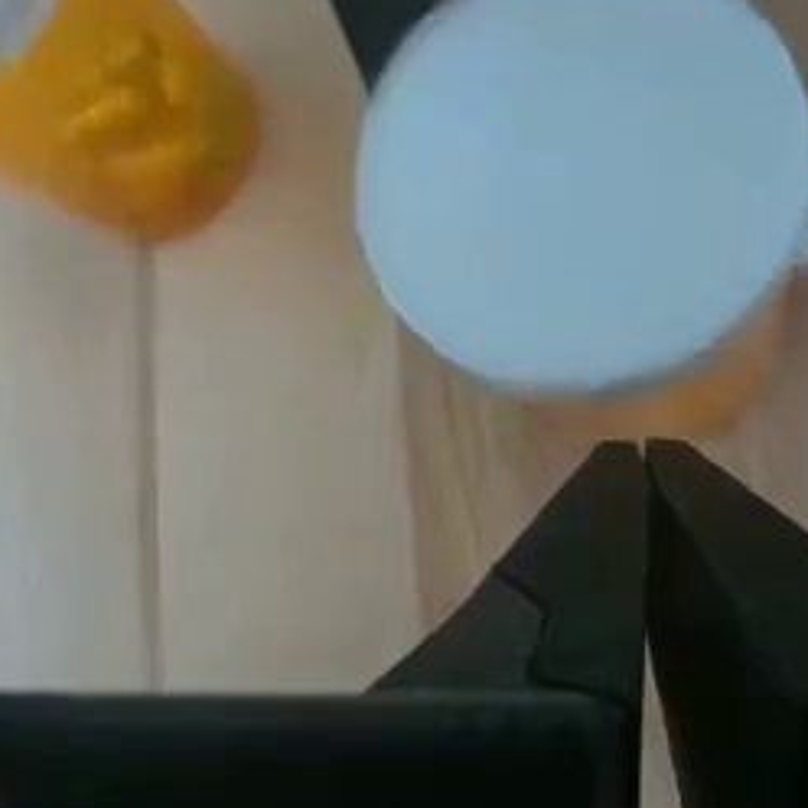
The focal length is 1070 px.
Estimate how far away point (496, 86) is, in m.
0.105
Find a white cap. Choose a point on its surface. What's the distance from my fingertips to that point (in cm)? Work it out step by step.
Where the fingertips would meet: at (644, 481), depth ≈ 10.9 cm
White cap: at (591, 167), depth ≈ 10.1 cm
Ahead = object depth - fingertip depth = 10.1 - 10.9 = -0.8 cm
Right of the fingertips ≈ -0.6 cm
Down from the fingertips ≈ -3.1 cm
Total distance = sqrt(ahead^2 + right^2 + down^2) = sqrt((-0.8)^2 + (-0.6)^2 + (-3.1)^2) = 3.3 cm
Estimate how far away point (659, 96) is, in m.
0.101
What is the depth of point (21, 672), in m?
0.170
